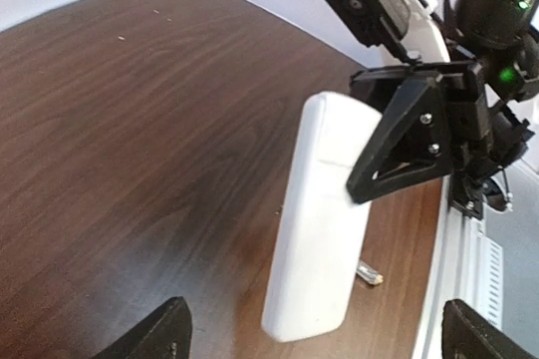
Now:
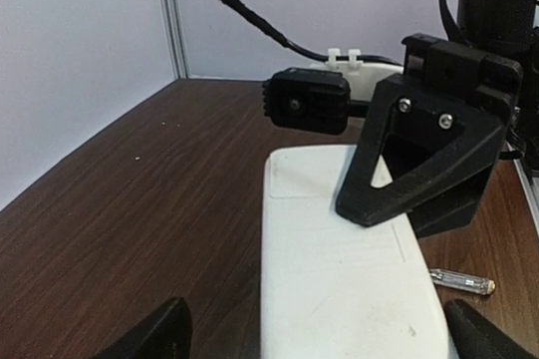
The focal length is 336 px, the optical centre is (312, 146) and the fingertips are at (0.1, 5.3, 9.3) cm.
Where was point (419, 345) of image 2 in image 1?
[333, 317]
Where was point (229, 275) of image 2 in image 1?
[171, 185]
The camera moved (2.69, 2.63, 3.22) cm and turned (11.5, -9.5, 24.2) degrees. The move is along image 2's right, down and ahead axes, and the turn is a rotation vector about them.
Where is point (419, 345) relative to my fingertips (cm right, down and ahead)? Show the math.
Match in image 1: (333, 317)
Lens distortion: too large to triangulate
Estimated depth ~ 7.3 cm
Right of the camera ~ 2.8 cm
Down from the camera ~ 5.1 cm
Offset = (right, down, depth) - fingertips = (2.8, 5.1, 7.3) - (0.1, 5.3, 9.3) = (2.7, -0.2, -2.0) cm
Between the fingers? maybe
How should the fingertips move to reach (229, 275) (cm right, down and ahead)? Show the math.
Match in image 1: (171, 185)
Lens distortion: too large to triangulate
Estimated depth ~ 28.5 cm
Right of the camera ~ -7.6 cm
Down from the camera ~ 11.8 cm
Offset = (right, down, depth) - fingertips = (-7.6, 11.8, 28.5) - (0.1, 5.3, 9.3) = (-7.7, 6.5, 19.2) cm
Between the fingers? no
